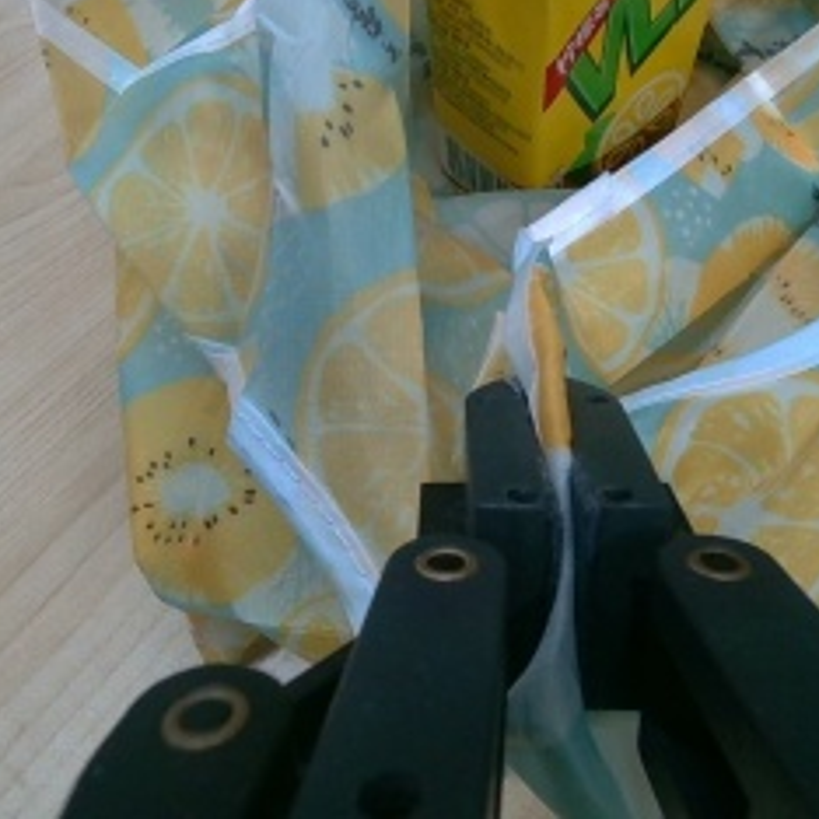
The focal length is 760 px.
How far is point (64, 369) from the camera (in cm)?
21.9
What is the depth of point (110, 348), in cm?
22.1
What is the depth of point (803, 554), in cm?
14.7
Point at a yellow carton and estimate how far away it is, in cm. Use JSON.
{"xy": [561, 54], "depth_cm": 16.5}
